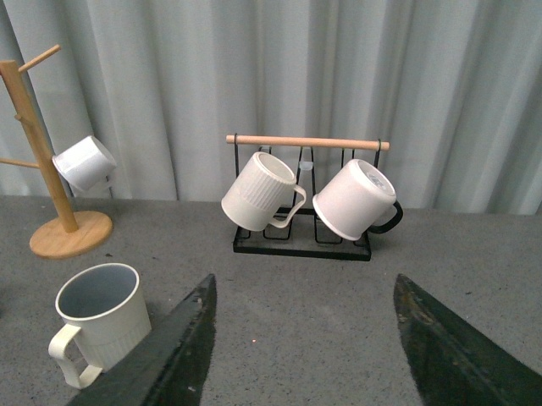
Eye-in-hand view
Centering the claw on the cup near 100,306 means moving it two hundred eight millimetres left and two hundred twenty-six millimetres down.
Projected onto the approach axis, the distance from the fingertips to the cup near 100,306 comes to two hundred three millimetres.
